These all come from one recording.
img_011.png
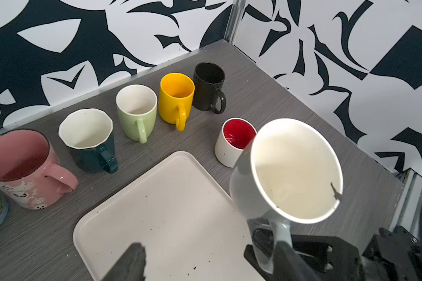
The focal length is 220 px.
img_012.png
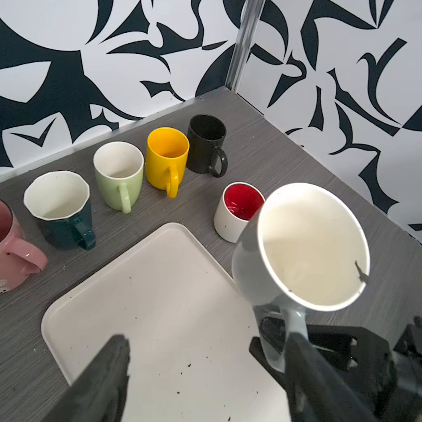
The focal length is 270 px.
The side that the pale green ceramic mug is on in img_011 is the left.
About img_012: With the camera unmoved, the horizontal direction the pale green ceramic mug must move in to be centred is right.
